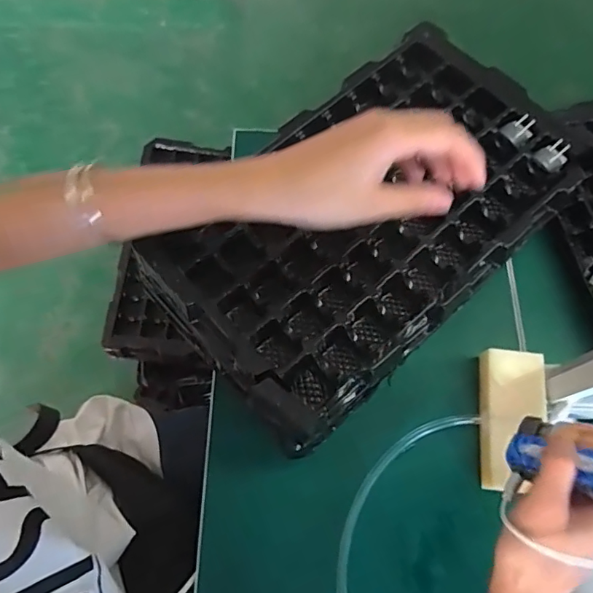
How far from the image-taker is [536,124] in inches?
17.37

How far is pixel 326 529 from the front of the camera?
42.0cm

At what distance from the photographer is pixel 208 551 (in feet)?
1.362

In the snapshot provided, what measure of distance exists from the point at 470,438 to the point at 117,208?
13.81 inches

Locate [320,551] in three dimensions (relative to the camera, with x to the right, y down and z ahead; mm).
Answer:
(20, 213, 413)

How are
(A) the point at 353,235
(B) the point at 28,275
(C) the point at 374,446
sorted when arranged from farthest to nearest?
(B) the point at 28,275, (C) the point at 374,446, (A) the point at 353,235

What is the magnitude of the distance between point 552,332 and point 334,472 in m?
0.278

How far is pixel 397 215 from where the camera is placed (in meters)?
0.314

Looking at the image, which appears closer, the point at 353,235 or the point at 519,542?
the point at 519,542

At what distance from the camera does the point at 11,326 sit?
1246 mm

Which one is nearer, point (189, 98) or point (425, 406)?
point (425, 406)

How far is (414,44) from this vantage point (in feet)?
1.523

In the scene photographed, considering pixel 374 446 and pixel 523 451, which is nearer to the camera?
pixel 523 451

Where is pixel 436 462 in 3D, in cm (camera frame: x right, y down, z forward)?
(12.3, 14.7, 43.7)

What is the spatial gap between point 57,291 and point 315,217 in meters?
1.150

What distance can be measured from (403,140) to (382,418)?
0.258 metres

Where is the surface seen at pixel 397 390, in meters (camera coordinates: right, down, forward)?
(0.094, 0.088, 0.462)

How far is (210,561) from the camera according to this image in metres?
0.412

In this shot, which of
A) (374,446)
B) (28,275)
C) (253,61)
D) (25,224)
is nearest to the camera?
(25,224)

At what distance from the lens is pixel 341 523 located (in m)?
0.420

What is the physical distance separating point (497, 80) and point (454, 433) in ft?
1.091

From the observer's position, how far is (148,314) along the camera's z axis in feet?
2.416

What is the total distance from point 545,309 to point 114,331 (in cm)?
56.3
